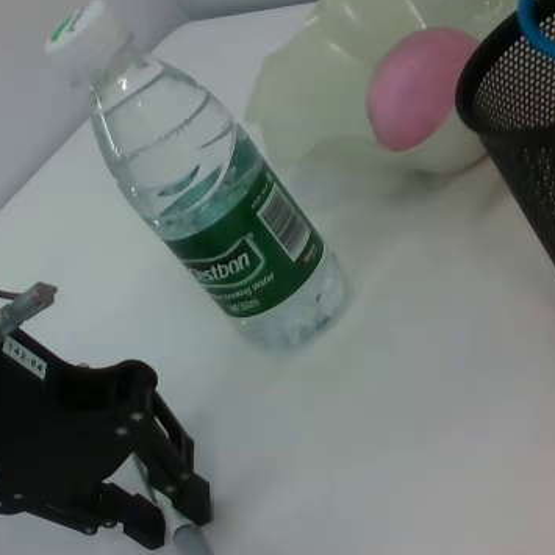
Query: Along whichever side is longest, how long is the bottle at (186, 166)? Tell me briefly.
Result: It measures roughly 17.9cm.
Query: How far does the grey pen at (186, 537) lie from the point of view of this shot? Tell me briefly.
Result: 40.1cm.
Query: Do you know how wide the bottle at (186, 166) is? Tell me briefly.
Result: Something like 5.7cm.
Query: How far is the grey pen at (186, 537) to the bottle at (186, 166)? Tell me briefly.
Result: It's about 15.6cm.
